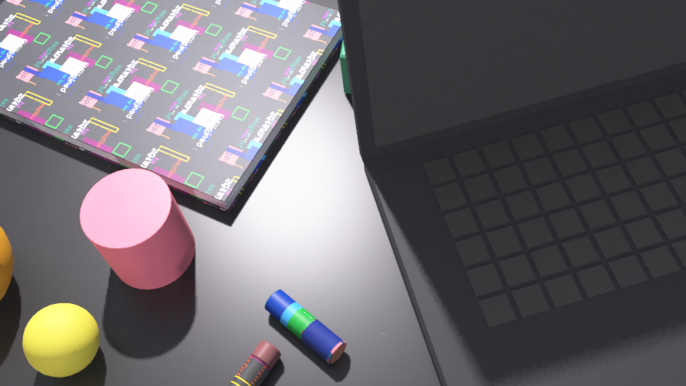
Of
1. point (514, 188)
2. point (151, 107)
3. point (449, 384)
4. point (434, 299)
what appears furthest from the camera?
point (151, 107)

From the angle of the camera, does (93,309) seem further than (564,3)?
Yes

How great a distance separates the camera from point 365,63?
41.0 cm

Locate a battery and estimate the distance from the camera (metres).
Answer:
(305, 326), 0.414 metres

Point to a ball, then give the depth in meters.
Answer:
(60, 340), 0.397 meters

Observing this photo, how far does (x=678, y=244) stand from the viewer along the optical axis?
1.386 ft

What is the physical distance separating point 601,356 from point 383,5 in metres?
0.214

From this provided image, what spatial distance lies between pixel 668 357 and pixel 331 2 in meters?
0.332

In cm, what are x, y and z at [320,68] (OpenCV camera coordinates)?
(-1.6, -8.6, 52.6)

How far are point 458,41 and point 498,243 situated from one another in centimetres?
11.6

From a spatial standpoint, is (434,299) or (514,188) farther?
(514,188)

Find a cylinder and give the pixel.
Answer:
[138,228]

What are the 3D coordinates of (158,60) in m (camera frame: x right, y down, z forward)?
(-0.128, -0.091, 0.523)

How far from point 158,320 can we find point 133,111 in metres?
0.146

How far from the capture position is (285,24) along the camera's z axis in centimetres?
53.1

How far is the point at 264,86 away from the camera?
1.652ft

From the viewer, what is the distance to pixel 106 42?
21.11 inches

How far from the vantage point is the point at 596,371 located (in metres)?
0.391

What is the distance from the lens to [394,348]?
1.372ft

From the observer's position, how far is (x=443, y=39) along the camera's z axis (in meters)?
0.411
